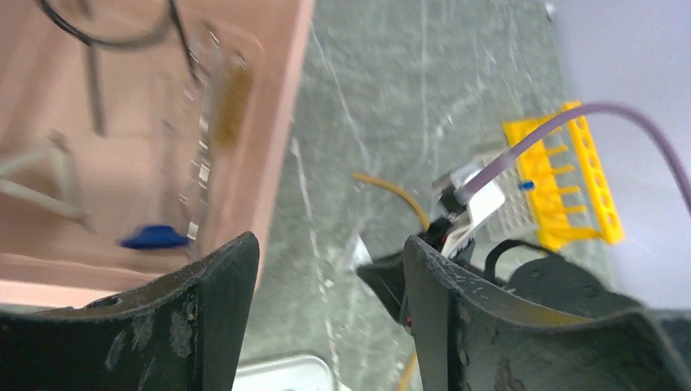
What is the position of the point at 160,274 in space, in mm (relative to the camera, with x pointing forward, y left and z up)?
(325, 172, -71)

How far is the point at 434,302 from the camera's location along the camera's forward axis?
97mm

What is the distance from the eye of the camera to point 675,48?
603 millimetres

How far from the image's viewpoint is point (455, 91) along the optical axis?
0.561m

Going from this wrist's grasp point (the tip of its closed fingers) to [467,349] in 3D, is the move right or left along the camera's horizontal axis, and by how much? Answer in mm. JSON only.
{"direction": "right", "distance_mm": 31}

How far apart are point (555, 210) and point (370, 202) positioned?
346 mm

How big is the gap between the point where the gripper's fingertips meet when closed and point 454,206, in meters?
0.147

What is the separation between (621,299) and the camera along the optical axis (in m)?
0.188

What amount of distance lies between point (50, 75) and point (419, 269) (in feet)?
1.244

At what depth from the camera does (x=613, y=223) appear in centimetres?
54.4

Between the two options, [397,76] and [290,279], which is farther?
[397,76]

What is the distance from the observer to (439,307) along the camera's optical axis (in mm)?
92

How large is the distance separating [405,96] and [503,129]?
0.207 m

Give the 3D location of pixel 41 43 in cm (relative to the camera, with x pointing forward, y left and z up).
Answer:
(31.9, 27.8, 14.1)

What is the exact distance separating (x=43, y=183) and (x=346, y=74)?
348 mm

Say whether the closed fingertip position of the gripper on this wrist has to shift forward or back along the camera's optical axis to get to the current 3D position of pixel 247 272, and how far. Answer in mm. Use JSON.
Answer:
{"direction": "back", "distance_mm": 18}

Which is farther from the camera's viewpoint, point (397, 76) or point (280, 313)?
point (397, 76)

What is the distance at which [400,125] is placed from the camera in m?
0.498

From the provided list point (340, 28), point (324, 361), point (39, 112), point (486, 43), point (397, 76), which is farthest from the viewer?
point (486, 43)

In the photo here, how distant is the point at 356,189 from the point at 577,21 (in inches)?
25.84

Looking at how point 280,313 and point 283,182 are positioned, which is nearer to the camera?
point 280,313

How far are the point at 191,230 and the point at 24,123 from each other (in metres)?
0.166

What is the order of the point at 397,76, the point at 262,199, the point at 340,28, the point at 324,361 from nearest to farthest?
the point at 262,199 → the point at 324,361 → the point at 340,28 → the point at 397,76

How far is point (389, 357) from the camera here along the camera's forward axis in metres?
0.431

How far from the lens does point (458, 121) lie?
0.552m

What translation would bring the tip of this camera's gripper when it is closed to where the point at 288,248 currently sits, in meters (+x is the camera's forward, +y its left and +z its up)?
(0.246, 0.057, -0.039)

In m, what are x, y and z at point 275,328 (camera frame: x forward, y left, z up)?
(0.375, 0.073, -0.140)
